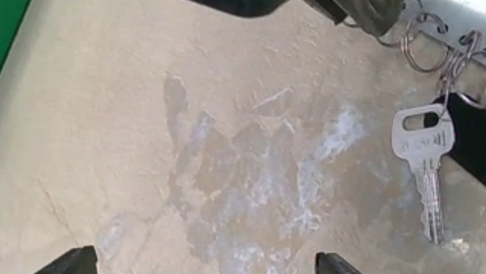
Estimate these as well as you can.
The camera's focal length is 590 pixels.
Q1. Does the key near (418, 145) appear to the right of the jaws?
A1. Yep

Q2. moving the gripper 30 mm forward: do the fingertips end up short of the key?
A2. Yep

